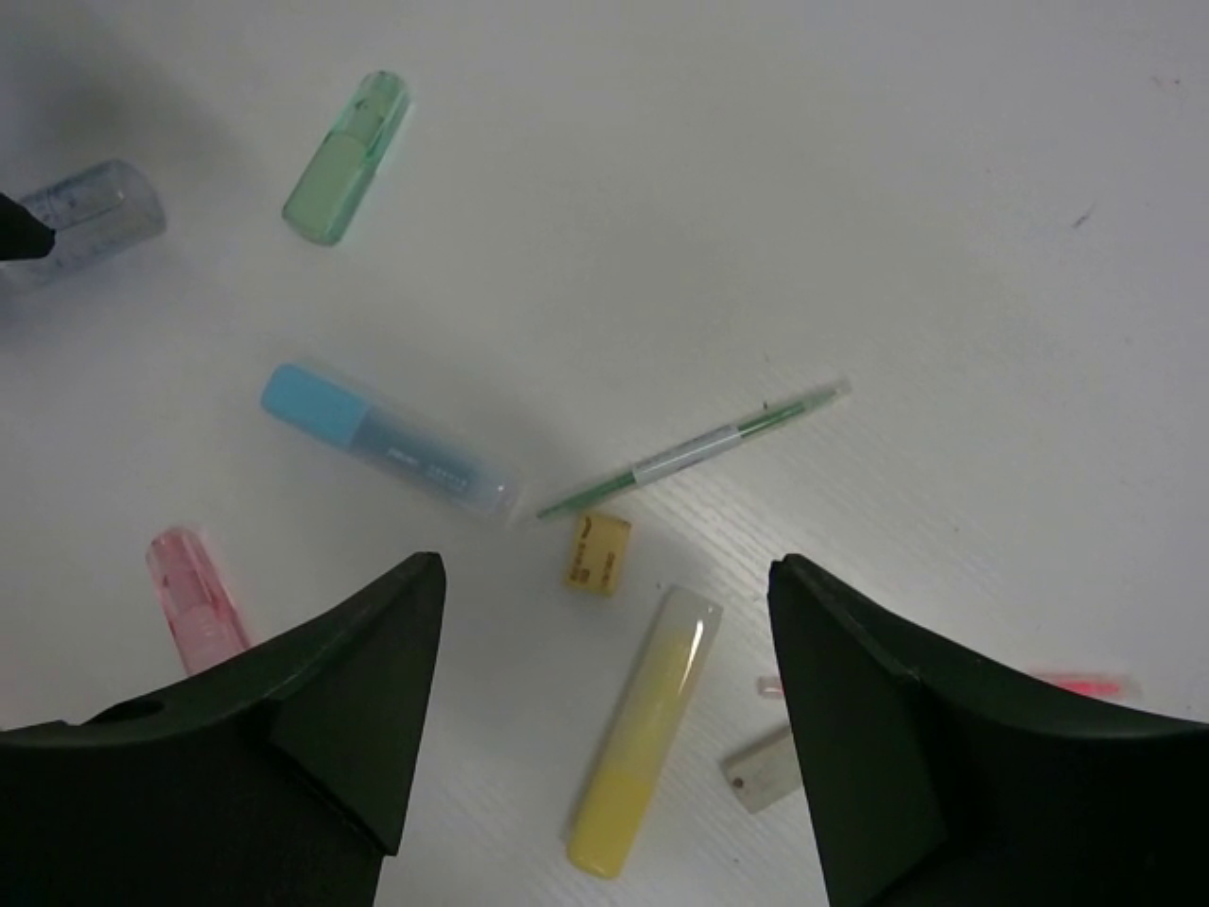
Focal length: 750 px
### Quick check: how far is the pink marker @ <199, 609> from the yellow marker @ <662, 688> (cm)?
Roughly 20cm.

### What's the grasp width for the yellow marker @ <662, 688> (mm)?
24mm wide.

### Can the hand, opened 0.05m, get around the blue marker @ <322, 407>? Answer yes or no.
yes

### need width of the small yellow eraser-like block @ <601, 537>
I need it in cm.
It's about 2cm across.

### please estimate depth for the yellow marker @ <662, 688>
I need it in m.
About 0.31m from the camera.

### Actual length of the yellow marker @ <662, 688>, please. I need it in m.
Best guess, 0.12m.

